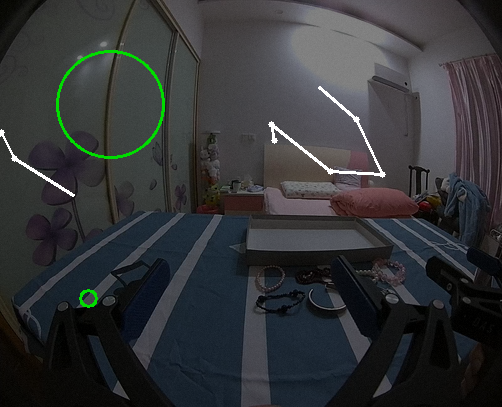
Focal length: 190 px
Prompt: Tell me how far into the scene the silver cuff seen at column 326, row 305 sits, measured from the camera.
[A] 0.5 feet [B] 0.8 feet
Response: [B]

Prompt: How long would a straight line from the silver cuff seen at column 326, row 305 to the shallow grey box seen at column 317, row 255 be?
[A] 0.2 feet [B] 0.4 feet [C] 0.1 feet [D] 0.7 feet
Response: [B]

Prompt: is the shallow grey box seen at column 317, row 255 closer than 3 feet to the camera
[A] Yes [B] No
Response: [A]

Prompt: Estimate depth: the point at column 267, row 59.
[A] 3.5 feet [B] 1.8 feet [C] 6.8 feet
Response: [C]

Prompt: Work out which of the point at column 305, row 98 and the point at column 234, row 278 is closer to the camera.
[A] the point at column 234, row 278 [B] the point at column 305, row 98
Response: [A]

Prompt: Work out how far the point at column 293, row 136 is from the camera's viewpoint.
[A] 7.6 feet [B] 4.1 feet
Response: [A]

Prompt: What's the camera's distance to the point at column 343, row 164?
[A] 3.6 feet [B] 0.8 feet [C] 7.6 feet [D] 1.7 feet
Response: [C]

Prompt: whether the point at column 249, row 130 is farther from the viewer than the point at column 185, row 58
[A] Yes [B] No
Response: [A]

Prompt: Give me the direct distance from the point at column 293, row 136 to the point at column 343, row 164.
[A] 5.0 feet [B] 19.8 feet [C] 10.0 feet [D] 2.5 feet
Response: [D]

